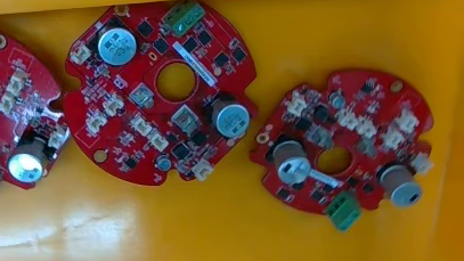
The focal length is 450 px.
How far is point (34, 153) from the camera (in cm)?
20.0
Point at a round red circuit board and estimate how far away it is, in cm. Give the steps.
Location: (377, 121)
Endpoints: (256, 148), (419, 134)
Size in the image = sqrt((419 - 256)^2 + (148 - 134)^2) = 164 px
Physical size ≈ 8.5 cm
Depth = focal length * physical size / size in the image = 450 * 8.5 / 164 = 23.3 cm
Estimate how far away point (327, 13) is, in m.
0.22
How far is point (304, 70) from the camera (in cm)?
22.4
